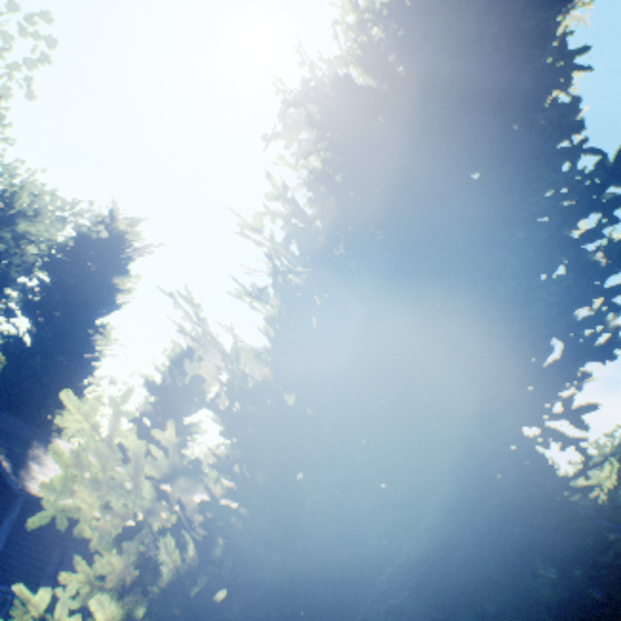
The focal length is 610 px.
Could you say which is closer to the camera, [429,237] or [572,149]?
[429,237]

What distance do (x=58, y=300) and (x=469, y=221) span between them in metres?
29.8

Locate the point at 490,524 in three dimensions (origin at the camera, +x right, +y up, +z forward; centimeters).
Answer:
(167, -195, 585)

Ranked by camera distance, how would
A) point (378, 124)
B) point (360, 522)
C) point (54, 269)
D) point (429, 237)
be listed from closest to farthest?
point (429, 237) < point (360, 522) < point (378, 124) < point (54, 269)

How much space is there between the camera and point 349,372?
622cm

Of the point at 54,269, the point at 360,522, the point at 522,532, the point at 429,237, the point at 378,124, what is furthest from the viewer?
the point at 54,269

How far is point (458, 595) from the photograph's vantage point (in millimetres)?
5748

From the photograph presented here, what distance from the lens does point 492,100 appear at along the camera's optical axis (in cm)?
863

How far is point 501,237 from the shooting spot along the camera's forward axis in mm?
7647

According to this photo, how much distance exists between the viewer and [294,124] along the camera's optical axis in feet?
31.5

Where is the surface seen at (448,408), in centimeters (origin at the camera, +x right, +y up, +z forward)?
(137, -94, 613)

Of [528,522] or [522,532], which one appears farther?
[522,532]

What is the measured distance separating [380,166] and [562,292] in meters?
3.02

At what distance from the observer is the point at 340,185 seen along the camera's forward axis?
7.19m

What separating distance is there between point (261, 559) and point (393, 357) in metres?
2.22

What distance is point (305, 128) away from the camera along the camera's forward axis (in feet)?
31.0

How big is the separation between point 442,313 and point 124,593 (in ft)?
13.5

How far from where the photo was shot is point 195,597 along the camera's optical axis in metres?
4.44

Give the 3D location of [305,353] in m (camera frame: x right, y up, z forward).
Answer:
(-0.05, -0.46, 7.04)

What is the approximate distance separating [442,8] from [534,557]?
6512 mm

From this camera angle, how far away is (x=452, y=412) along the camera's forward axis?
20.0 ft

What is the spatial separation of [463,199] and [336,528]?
12.6 ft

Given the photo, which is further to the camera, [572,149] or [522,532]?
[572,149]
